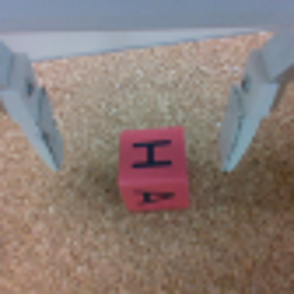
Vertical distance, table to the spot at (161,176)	1.5 inches.
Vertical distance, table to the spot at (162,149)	1.5 inches.
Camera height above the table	7.7 inches.
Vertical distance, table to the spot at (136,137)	1.5 inches.
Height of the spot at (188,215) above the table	0.0 inches.
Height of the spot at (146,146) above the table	1.5 inches.
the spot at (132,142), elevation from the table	1.5 inches.
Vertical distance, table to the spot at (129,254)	0.0 inches.
